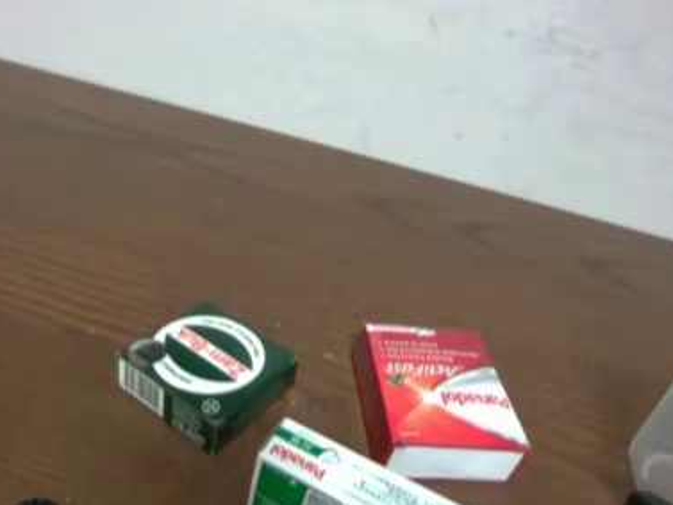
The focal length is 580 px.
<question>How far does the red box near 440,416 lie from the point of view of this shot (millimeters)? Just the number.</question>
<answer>282</answer>
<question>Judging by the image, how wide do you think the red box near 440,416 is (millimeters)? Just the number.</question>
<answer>77</answer>
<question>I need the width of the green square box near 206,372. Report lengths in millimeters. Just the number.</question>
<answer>66</answer>
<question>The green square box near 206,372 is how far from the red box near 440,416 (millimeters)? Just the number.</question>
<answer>115</answer>
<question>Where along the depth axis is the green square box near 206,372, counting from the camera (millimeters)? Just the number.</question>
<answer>279</answer>
